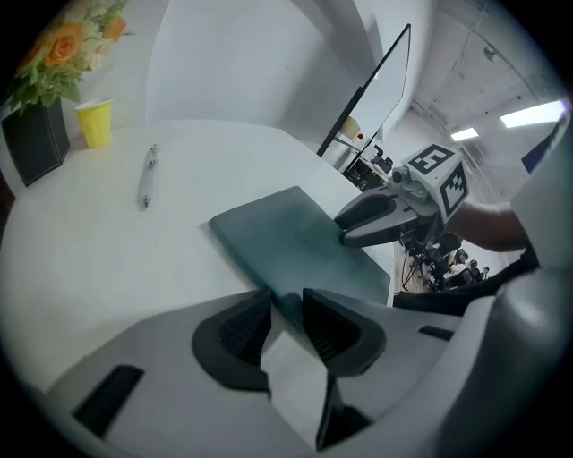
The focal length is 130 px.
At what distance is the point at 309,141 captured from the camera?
3.650ft

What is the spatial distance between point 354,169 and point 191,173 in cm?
310.8

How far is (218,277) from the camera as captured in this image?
103 mm

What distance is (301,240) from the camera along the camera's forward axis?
142 mm

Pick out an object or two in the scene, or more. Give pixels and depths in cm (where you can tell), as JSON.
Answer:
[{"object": "dark box", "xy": [38, 141]}, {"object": "yellow cup", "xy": [94, 122]}, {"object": "notebook", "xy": [295, 241], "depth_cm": 13.9}]

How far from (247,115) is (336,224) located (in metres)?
0.696

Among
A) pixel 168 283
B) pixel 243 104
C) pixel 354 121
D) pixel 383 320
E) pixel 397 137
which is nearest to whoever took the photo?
pixel 383 320

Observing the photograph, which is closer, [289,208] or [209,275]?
[209,275]

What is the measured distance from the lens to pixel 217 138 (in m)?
0.248

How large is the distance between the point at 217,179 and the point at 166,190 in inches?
2.73

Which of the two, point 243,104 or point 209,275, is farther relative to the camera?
point 243,104

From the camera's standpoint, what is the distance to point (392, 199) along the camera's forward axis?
0.159m

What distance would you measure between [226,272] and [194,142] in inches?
10.02

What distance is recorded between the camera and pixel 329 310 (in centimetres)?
6.9

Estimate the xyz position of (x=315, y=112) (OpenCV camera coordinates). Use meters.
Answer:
(0.223, -0.858, 0.830)

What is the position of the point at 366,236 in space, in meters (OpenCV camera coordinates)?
(0.099, 0.014, 0.151)

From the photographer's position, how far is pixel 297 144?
0.475 meters

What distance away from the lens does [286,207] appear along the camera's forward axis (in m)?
0.158
